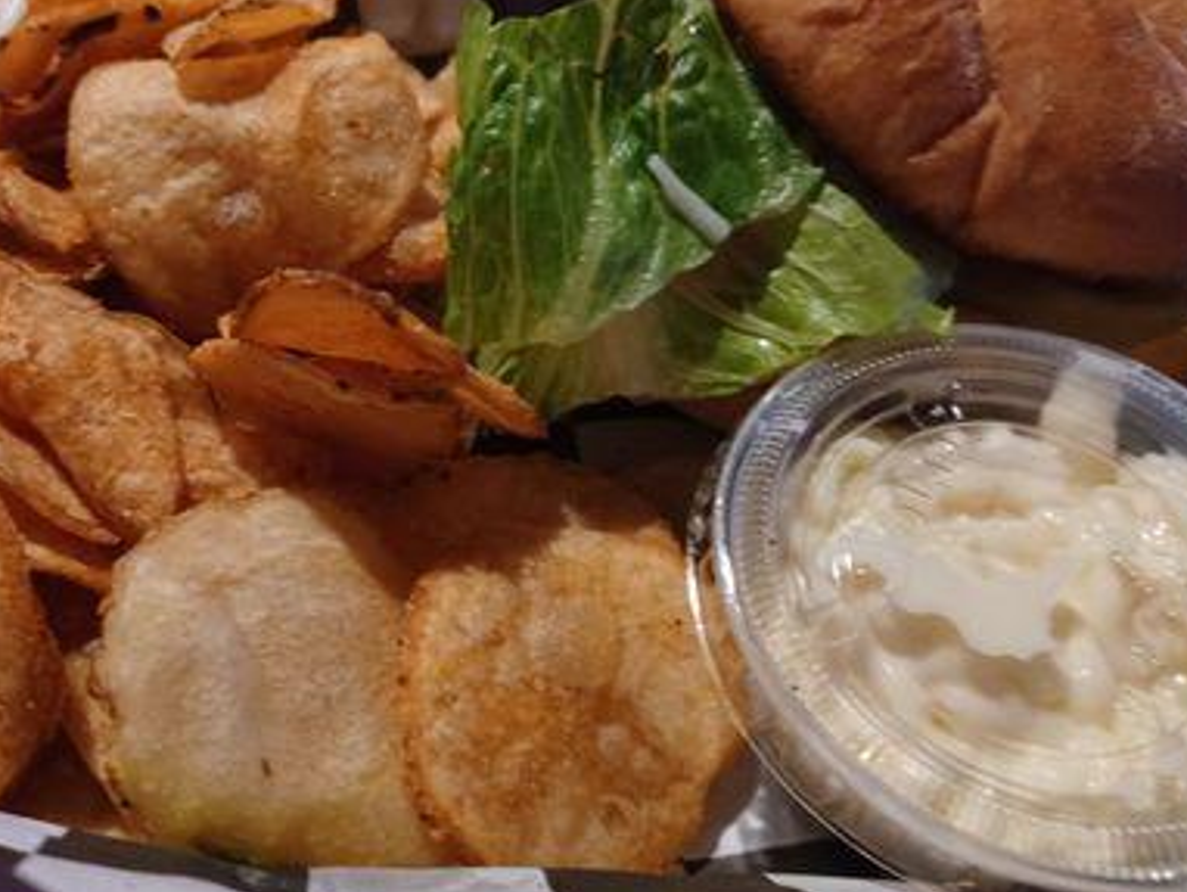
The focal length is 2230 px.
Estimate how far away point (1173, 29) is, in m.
0.292
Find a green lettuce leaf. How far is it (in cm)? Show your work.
Location: (650, 206)
Endpoints: (458, 69), (943, 324)
Size in the image = sqrt((943 - 458)^2 + (324 - 69)^2) = 548 px
Actual size: about 7.3 cm
Depth = focal length * actual size / size in the image = 2230 * 7.3 / 548 = 29.7 cm
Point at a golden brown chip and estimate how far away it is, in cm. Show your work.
Location: (551, 669)
Endpoints: (483, 461), (619, 868)
Size in the image = sqrt((619 - 483)^2 + (868 - 461)^2) = 429 px
Actual size: about 5.2 cm
Depth = focal length * actual size / size in the image = 2230 * 5.2 / 429 = 27.0 cm
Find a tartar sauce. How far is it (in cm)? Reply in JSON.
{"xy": [1051, 604], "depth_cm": 25.2}
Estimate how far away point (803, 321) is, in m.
0.292
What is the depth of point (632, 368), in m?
0.299
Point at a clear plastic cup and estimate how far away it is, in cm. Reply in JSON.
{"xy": [989, 775], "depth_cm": 25.0}
